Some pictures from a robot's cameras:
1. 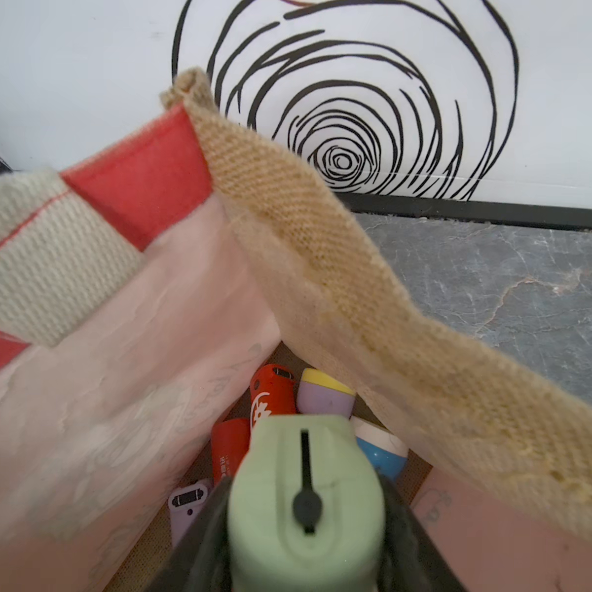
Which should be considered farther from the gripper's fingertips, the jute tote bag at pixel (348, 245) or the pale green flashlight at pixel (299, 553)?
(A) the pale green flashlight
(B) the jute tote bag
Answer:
B
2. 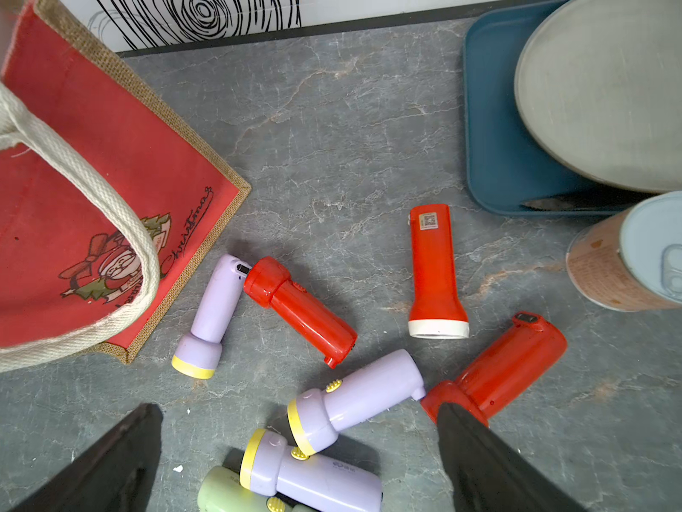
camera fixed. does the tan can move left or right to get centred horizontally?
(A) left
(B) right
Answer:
A
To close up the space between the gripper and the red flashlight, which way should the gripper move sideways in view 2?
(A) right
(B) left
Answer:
B
